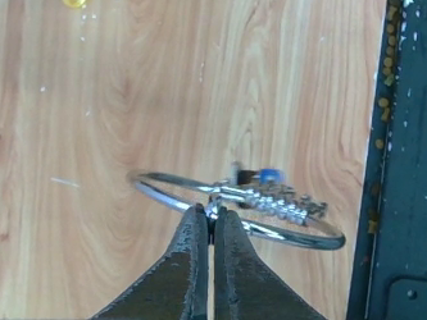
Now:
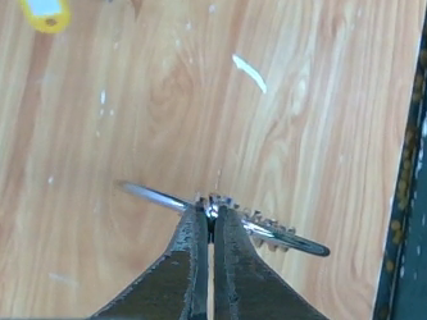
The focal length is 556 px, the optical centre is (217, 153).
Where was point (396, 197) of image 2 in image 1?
[381, 74]
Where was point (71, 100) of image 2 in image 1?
[53, 8]
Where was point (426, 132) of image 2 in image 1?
[408, 3]
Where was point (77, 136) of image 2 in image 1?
[63, 43]
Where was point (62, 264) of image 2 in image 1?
[62, 167]
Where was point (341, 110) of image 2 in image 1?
out of view
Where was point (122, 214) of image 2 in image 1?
[113, 115]
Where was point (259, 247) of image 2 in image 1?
[247, 135]
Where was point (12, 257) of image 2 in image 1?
[16, 166]
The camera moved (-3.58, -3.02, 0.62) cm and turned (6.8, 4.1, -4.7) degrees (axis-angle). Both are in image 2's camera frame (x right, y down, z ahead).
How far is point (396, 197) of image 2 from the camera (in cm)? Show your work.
Same point in image 1: (381, 74)
Lens distortion: small
Without the rotation = (381, 74) rotated by (-6.8, -4.1, 4.7) degrees = (340, 153)
Disparity in x = 340 − 396 = -56 px
Pixels from centre = 340 − 217 = 123 px
Depth = (focal length × move right − pixels from centre × move ahead) / disparity = (556 × (-3.58) − 123 × 0.62) / (-56) = (-1990.48 − 76.26) / (-56) = -2066.74 / (-56) = 36.9 cm
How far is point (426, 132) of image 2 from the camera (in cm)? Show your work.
Same point in image 1: (408, 3)
Lens distortion: small
Without the rotation = (408, 3) rotated by (-6.8, -4.1, 4.7) degrees = (369, 88)
Disparity in x = 369 − 426 = -57 px
Pixels from centre = 369 − 217 = 152 px
Depth = (focal length × move right − pixels from centre × move ahead) / disparity = (556 × (-3.58) − 152 × 0.62) / (-57) = (-1990.48 − 94.24) / (-57) = -2084.72 / (-57) = 36.6 cm
